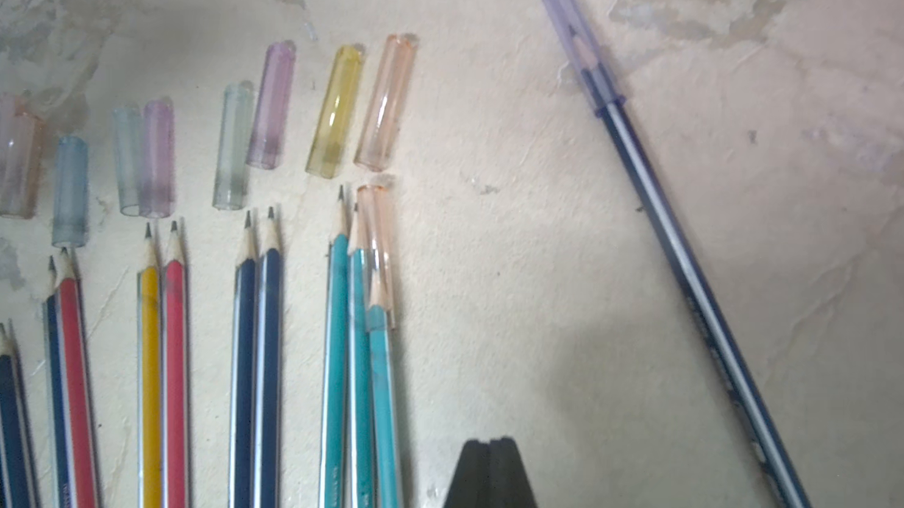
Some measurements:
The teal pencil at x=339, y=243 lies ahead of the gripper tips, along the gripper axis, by 2.7 inches.
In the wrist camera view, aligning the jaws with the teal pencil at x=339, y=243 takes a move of 2.2 inches to the left and 0.8 inches up.
